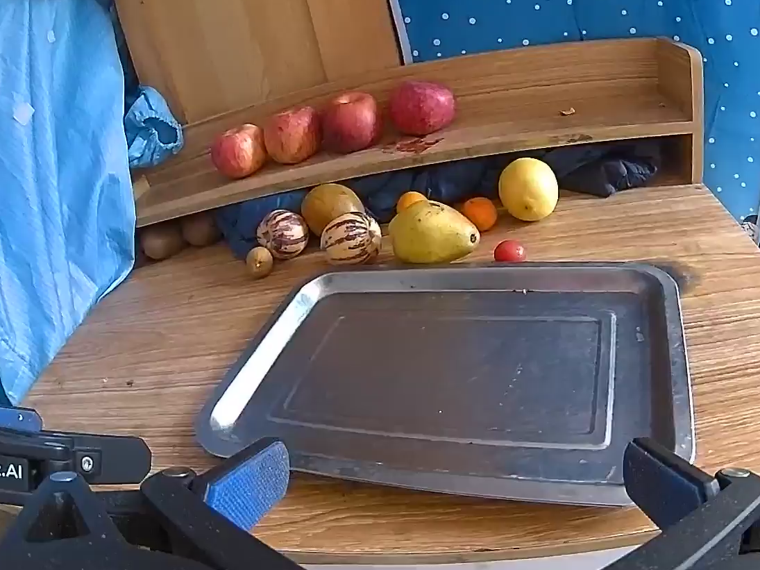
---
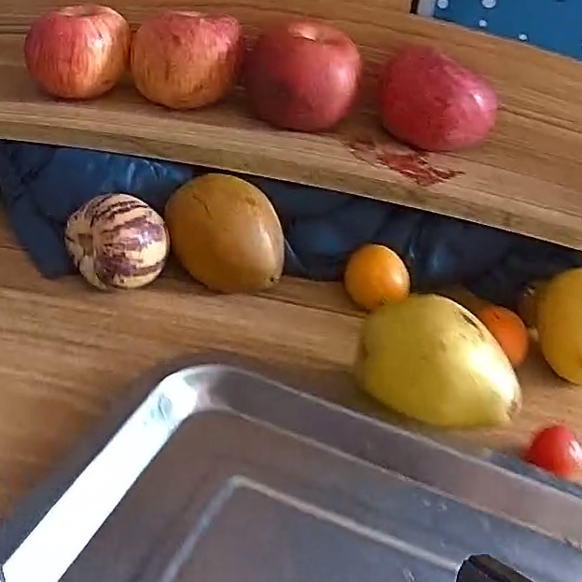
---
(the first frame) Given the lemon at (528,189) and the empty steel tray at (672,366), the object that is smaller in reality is the lemon.
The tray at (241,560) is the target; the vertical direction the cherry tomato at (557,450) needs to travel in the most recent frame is down.
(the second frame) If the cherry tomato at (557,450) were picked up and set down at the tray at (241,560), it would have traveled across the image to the left.
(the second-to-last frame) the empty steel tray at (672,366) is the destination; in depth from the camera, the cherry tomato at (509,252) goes closer
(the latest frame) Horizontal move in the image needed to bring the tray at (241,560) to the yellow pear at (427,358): right.
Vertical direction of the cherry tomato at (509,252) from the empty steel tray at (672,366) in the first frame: up
